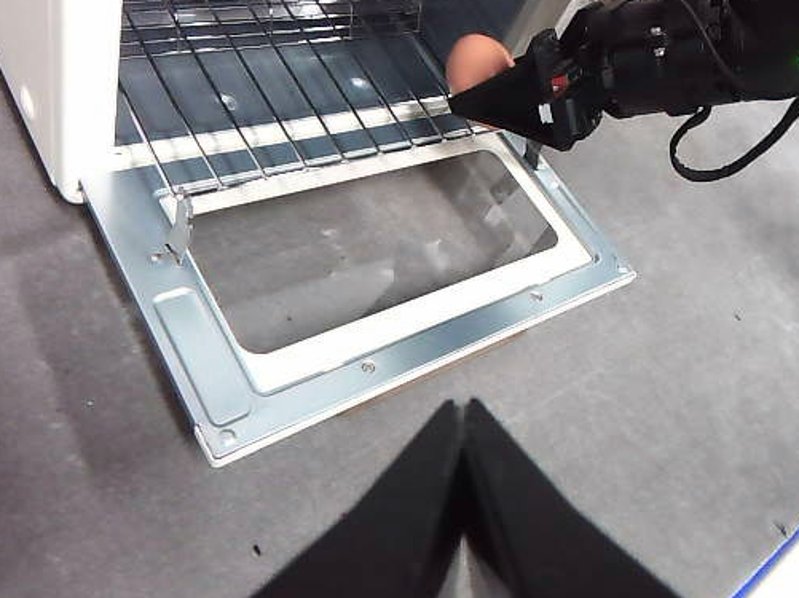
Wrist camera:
vertical distance from gripper axis to the egg (end-effector frame)?
Looks like 0.8 in up.

lateral delta fingertips to the egg
Looks like 0.3 in right.

What is the projected distance from the fingertips to the egg along the approach direction?
14.1 in forward.

